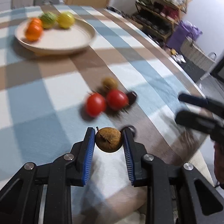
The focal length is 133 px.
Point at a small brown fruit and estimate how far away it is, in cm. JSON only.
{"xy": [108, 139], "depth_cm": 10.9}
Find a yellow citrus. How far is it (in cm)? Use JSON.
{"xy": [66, 19], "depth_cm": 28.4}
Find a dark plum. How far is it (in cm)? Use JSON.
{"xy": [132, 97], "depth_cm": 20.2}
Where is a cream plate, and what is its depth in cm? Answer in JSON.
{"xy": [69, 44], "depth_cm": 26.9}
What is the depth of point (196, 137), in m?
0.220
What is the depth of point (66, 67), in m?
0.226
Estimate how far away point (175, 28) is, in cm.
134.5
